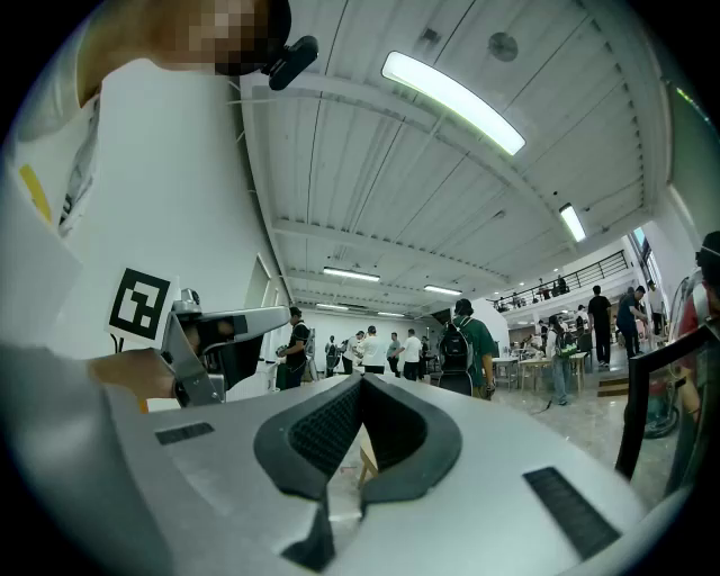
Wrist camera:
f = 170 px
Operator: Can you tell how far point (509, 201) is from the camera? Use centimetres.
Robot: 168.2 cm.
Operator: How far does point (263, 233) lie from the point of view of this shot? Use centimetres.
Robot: 250.9 cm.
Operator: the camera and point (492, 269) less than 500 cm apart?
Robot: Yep.
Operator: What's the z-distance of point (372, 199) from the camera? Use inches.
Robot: 78.7 in.
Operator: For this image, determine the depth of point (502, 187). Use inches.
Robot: 59.6 in.
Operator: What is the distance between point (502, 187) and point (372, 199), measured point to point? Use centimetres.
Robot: 161.9 cm.
